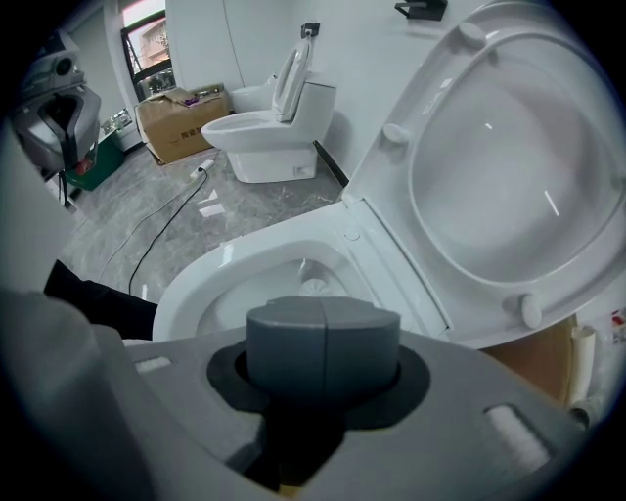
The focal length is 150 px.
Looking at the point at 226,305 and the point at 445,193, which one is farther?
the point at 226,305

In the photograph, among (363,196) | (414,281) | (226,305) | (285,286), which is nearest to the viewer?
(414,281)

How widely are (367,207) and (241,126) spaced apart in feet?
3.264

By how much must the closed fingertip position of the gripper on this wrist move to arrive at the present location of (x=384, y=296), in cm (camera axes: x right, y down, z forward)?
(13.1, 3.5, 13.2)

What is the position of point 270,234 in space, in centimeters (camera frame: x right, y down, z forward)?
(-8.8, -2.6, 28.5)

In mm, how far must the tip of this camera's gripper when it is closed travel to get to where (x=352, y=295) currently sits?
234

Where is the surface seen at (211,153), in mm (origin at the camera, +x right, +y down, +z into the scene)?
(-1002, -919, 1121)

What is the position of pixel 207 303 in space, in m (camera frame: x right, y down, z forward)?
(-0.225, 0.119, 0.260)

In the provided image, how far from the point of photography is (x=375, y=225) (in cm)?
27.9

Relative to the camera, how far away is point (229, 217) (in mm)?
799

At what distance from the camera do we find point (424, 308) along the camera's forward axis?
0.210 meters

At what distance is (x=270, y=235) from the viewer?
0.283 m

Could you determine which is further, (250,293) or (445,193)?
(250,293)

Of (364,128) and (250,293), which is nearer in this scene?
(250,293)

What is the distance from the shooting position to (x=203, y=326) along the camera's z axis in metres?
0.262

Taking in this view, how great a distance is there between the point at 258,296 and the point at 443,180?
0.467m

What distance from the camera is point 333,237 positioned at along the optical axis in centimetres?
30.1

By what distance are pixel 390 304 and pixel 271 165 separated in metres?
1.009

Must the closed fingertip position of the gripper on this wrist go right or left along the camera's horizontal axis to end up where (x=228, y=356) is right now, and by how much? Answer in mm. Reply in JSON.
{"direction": "left", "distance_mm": 35}

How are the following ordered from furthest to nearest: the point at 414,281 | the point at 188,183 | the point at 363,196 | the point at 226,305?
the point at 188,183 > the point at 226,305 > the point at 363,196 > the point at 414,281

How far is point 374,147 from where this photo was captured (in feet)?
0.719

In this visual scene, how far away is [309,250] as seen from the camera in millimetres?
315

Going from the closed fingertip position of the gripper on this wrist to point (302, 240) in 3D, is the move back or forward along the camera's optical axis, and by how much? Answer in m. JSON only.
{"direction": "forward", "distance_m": 0.185}

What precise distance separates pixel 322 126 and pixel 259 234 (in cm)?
78.5

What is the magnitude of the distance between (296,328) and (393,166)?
0.872 feet

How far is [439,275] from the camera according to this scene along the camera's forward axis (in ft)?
0.622

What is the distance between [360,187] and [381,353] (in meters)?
0.300
